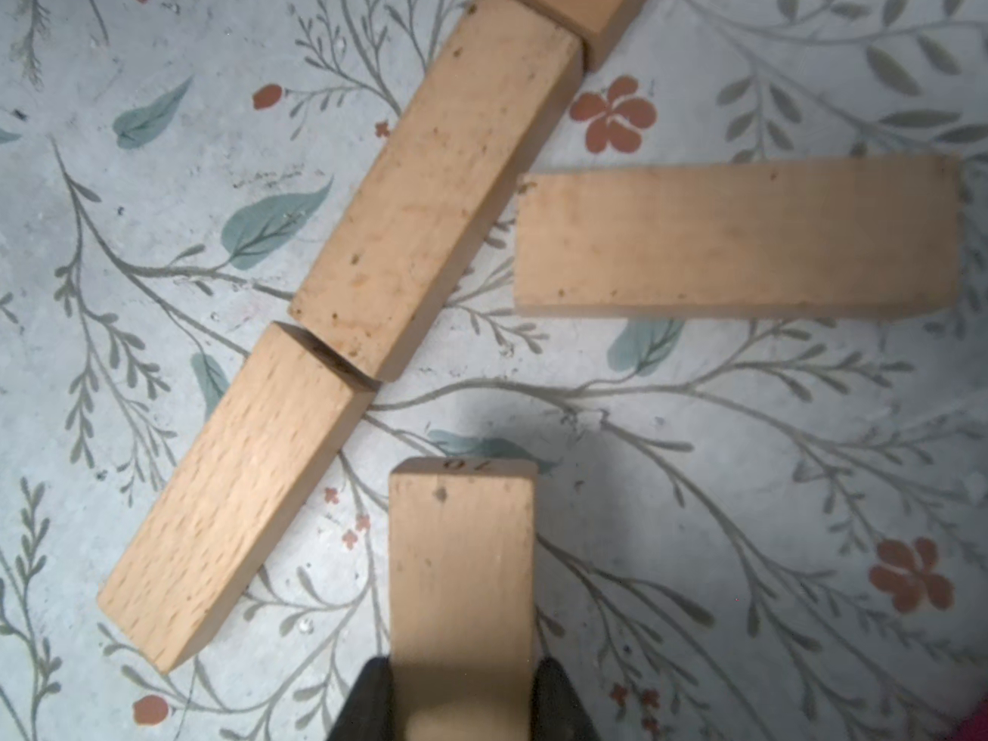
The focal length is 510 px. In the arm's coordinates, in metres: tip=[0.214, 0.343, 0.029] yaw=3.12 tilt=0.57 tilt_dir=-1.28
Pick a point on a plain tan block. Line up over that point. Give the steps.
Plain tan block: at (462, 559)
Spot straight below the gripper: (471, 688)
Offset right in the image ≈ 0.000 m
Offset up in the image ≈ 0.025 m
Image right, in the arm's axes = (cos(yaw), sin(yaw)) = (cos(3.12), sin(3.12)) = (-1.000, 0.022)
Image up, in the arm's axes = (-sin(yaw), cos(yaw)) = (-0.022, -1.000)
Move = offset right * image right + offset up * image up = 0.000 * (-1.000, 0.022) + 0.025 * (-0.022, -1.000) = (-0.001, -0.025) m
Goal = tip + move = (0.214, 0.343) + (-0.001, -0.025) = (0.213, 0.318) m
Length of the move = sqrt((-0.001)^2 + (-0.025)^2) = 0.025 m
Lined up already (within 0.02 m)? 0.025 >= 0.02, so no
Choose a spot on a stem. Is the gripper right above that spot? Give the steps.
Stem: at (474, 392)
Spot straight below the gripper: (471, 688)
Offset right in the image ≈ -0.003 m
Offset up in the image ≈ 0.053 m
Image right, in the arm's axes = (cos(yaw), sin(yaw)) = (cos(3.12), sin(3.12)) = (-1.000, 0.022)
Image up, in the arm's axes = (-sin(yaw), cos(yaw)) = (-0.022, -1.000)
Move = offset right * image right + offset up * image up = -0.003 * (-1.000, 0.022) + 0.053 * (-0.022, -1.000) = (0.002, -0.053) m
Goal = tip + move = (0.214, 0.343) + (0.002, -0.053) = (0.216, 0.290) m
Length of the move = sqrt(0.002^2 + (-0.053)^2) = 0.053 m
Lined up (within 0.02 m)? 0.053 >= 0.02, so no
